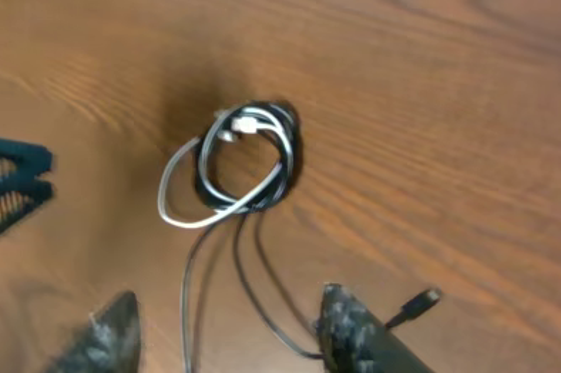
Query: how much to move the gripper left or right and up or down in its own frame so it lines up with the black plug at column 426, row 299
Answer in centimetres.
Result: right: 14.5 centimetres, then down: 14.7 centimetres
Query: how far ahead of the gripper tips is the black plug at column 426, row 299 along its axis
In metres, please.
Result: roughly 0.189 metres
